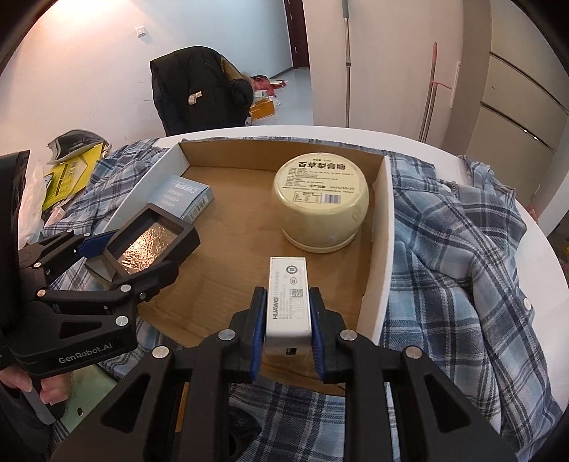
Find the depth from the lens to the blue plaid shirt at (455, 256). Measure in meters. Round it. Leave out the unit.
0.13
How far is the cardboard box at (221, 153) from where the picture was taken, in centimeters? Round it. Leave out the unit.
23
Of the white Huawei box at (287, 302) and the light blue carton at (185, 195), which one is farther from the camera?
light blue carton
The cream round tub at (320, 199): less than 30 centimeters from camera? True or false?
True
